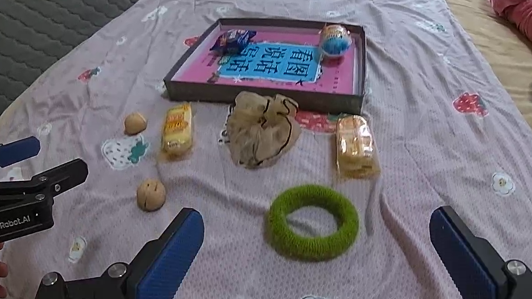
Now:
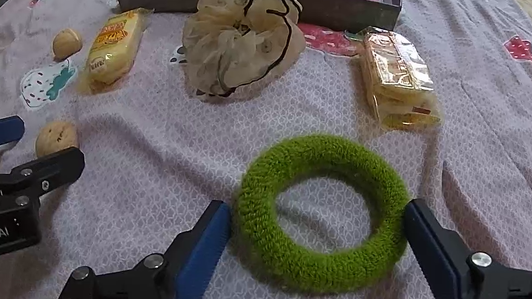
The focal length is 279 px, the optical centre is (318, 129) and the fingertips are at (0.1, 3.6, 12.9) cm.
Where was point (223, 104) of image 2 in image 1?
[256, 169]
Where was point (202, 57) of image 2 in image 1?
[241, 141]
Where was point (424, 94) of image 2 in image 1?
[367, 158]
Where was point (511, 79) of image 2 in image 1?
[449, 132]
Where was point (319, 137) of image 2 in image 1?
[308, 185]
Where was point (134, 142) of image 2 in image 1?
[208, 191]
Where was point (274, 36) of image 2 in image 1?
[282, 127]
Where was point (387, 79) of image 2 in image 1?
[345, 151]
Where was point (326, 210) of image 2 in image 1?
[312, 220]
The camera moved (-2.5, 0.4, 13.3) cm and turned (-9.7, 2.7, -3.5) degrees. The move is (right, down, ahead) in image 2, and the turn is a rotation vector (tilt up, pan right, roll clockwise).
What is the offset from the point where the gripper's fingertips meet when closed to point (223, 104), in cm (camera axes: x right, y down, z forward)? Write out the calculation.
In image 1: (256, 169)
Lens distortion: small
Without the rotation = (256, 169) rotated by (9.7, -2.7, 3.5) degrees = (242, 117)
Parallax in x = 242 - 223 = 19 px
Pixels from centre = 242 - 318 = -76 px
Depth = (focal length * move right - pixels from centre * move ahead) / parallax = (279 * (-2.5) - (-76) * 13.3) / 19 = (-697.5 - (-1010.8)) / 19 = 313.3 / 19 = 16.5 cm
Right of the camera ≈ -5.8 cm
Down from the camera ≈ -1.5 cm
Offset = (right, down, depth) - fingertips = (-5.8, -1.5, 16.5) - (0.1, 3.6, 12.9) = (-5.9, -5.1, 3.6) cm
Between the fingers? no
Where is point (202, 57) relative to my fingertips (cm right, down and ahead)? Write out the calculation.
In image 1: (241, 141)
Lens distortion: too large to triangulate
Estimated depth ≈ 16.0 cm
Right of the camera ≈ -7.3 cm
Down from the camera ≈ -4.5 cm
Offset = (right, down, depth) - fingertips = (-7.3, -4.5, 16.0) - (0.1, 3.6, 12.9) = (-7.4, -8.1, 3.1) cm
Between the fingers? no
